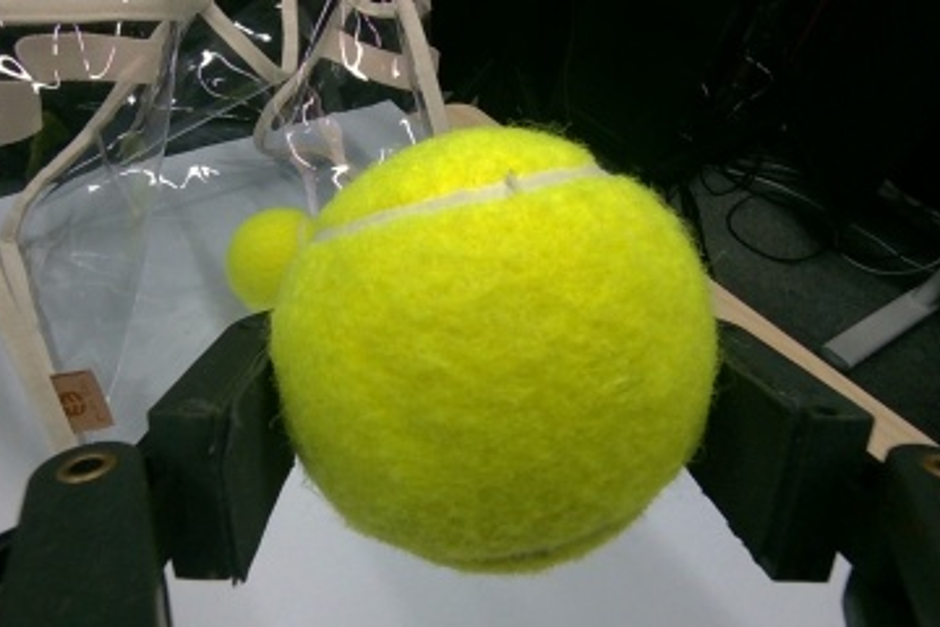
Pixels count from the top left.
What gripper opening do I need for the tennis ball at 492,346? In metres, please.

0.057 m.

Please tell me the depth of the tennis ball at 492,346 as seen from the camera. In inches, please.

2.5 in.

